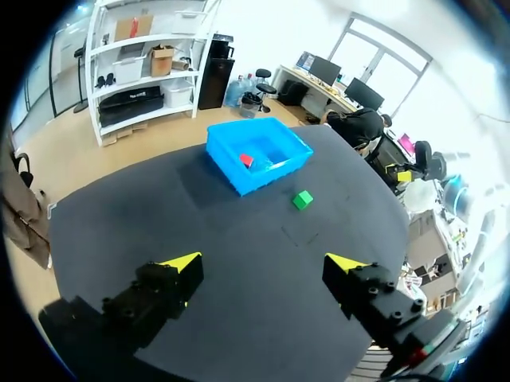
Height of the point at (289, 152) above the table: 2.3 centimetres
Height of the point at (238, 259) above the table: 0.0 centimetres
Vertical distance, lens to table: 27.7 centimetres
